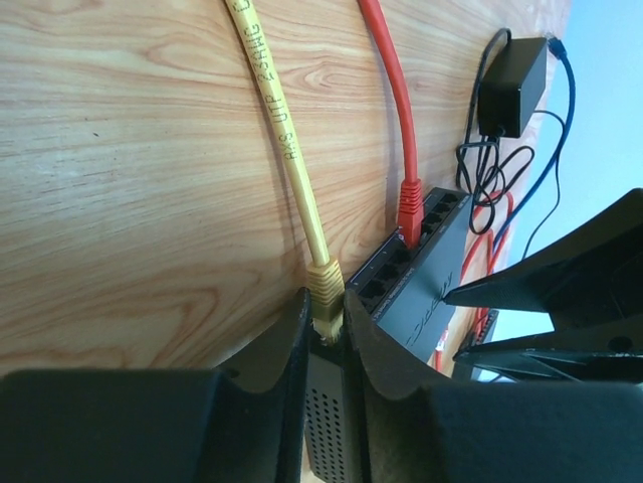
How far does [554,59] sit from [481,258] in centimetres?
36.5

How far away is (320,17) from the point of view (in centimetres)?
12.0

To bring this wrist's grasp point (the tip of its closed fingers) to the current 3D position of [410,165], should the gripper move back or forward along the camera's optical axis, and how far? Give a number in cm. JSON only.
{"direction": "forward", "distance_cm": 3.5}

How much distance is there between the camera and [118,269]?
0.085 m

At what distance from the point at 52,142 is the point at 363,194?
125 mm

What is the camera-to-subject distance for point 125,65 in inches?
2.94

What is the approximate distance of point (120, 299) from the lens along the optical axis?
8.7 cm

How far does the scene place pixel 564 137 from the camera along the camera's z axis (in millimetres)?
413

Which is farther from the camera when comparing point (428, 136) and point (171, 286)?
point (428, 136)

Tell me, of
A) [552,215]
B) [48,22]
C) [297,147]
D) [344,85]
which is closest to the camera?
[48,22]

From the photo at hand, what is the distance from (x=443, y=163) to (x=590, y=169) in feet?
2.032

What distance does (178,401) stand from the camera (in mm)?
32

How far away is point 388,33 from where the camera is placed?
0.145 metres

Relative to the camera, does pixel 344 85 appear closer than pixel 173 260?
No

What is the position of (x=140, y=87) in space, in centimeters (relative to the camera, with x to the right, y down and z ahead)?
(-3.8, -3.2, 7.8)

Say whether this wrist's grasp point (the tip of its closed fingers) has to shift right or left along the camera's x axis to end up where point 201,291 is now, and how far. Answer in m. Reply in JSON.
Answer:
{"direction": "left", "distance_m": 0.034}

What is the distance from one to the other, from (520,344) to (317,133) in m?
0.160

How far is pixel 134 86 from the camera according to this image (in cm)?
7.7

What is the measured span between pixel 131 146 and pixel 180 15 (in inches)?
1.16

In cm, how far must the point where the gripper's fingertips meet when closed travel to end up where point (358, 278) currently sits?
3.4

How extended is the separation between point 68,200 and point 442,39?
0.659 ft

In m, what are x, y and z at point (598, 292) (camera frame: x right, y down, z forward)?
(0.159, 0.028, 0.228)

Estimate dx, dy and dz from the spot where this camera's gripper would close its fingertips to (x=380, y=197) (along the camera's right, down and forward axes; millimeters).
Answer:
(26, -43, 41)

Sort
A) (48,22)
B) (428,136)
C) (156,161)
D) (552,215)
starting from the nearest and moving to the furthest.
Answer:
(48,22), (156,161), (428,136), (552,215)

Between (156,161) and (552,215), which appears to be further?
(552,215)

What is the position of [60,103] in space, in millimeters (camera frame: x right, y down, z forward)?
(-47, -25, 67)

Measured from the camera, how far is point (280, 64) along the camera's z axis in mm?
110
